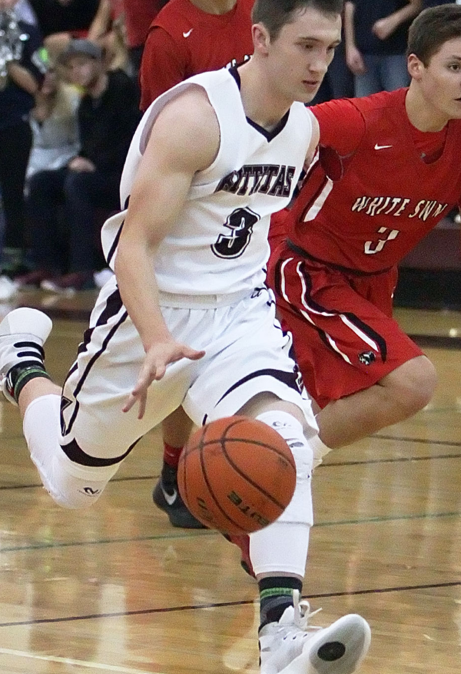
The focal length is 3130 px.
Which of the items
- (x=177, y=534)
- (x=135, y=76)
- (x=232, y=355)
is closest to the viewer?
(x=232, y=355)

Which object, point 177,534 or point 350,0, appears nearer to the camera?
point 177,534

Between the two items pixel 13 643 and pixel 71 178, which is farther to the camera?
pixel 71 178

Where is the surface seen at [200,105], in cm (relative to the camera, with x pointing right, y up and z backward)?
(-6, 49, -666)

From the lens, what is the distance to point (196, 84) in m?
6.77

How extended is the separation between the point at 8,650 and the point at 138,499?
325cm

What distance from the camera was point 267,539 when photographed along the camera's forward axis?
20.1ft

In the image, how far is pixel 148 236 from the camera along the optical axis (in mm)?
6494

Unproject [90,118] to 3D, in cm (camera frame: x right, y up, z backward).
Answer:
(-92, 143, -2045)

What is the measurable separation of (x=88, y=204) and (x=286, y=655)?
592 inches

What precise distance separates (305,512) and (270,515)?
0.99 feet

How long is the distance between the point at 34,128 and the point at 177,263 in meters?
15.3

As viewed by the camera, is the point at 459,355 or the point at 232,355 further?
the point at 459,355

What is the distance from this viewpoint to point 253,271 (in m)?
7.03

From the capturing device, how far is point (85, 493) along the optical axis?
24.9ft

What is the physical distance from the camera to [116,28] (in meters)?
20.4

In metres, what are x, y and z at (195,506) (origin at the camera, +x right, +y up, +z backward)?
(-0.07, -0.33, -6.06)

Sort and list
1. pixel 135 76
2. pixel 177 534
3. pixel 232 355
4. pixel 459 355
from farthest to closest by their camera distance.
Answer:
pixel 135 76 → pixel 459 355 → pixel 177 534 → pixel 232 355

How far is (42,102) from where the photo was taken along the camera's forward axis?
21.4 metres

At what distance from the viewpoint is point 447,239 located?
1940cm

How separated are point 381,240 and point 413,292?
37.0ft

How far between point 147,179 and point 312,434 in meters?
0.88

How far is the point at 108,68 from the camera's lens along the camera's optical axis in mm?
20529
